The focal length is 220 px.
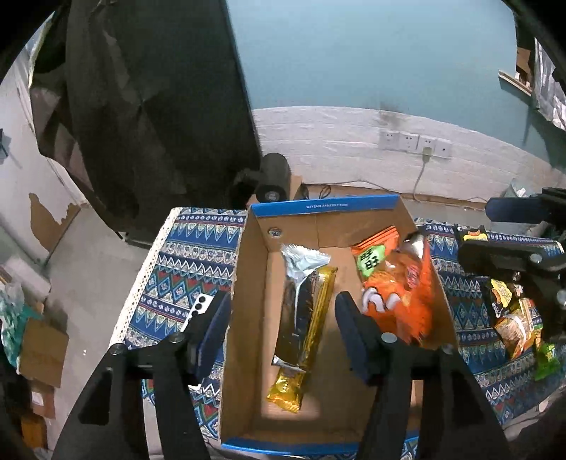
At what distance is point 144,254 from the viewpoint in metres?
0.937

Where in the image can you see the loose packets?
[513, 318]

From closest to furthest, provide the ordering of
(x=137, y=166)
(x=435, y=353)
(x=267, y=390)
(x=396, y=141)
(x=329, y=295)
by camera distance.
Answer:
(x=435, y=353) < (x=267, y=390) < (x=329, y=295) < (x=137, y=166) < (x=396, y=141)

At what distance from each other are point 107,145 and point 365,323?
23.11 inches

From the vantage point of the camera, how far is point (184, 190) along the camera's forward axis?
1.660 ft

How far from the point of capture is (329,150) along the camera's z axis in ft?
2.748

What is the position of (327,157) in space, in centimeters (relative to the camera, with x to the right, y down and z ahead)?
(19.3, -34.6, 86.6)

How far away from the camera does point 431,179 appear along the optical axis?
0.795 meters

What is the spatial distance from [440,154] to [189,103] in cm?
93.8

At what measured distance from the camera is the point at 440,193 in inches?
32.69

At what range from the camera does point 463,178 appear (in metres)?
0.722

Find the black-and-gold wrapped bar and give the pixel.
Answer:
[304,318]

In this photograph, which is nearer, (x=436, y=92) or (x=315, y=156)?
(x=436, y=92)

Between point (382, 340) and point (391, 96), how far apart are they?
83.0 cm

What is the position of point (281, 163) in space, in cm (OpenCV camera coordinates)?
(-0.3, -31.0, 86.3)

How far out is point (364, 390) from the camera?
22.0 centimetres

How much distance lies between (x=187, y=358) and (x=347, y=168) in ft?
3.112

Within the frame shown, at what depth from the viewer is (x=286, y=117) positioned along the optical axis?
75.6 cm

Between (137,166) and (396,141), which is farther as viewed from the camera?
(396,141)
